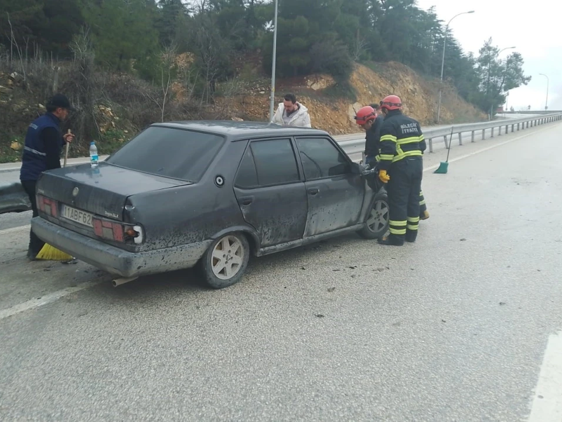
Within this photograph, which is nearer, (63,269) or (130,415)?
(130,415)

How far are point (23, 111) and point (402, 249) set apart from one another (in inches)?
632

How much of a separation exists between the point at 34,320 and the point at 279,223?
230 centimetres

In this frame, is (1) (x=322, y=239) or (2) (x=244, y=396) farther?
(1) (x=322, y=239)

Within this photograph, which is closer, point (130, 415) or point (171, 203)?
point (130, 415)

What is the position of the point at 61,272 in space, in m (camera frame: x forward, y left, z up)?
(4.91, 2.14, -0.59)

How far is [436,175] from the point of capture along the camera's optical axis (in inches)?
505

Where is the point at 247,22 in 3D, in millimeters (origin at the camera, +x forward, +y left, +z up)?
(41233, 2694, 15184)

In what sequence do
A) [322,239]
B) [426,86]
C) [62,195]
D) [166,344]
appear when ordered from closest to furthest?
[166,344] → [62,195] → [322,239] → [426,86]

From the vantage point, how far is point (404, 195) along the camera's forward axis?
20.9 ft

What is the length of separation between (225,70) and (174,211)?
105 ft

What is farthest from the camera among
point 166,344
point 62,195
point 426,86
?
point 426,86

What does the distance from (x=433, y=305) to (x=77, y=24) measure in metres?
27.5

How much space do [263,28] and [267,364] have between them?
1574 inches

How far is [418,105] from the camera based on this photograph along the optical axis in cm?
5251

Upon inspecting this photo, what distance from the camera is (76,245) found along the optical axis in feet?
13.8

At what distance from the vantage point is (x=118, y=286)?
182 inches

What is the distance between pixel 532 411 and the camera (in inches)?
119

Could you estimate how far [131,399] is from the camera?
2.92m

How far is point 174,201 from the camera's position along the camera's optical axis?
13.4 feet

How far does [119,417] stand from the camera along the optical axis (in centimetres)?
275

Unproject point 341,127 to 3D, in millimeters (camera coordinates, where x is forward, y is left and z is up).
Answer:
(37481, -4408, 6038)

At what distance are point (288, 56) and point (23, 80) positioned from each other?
21.6 metres
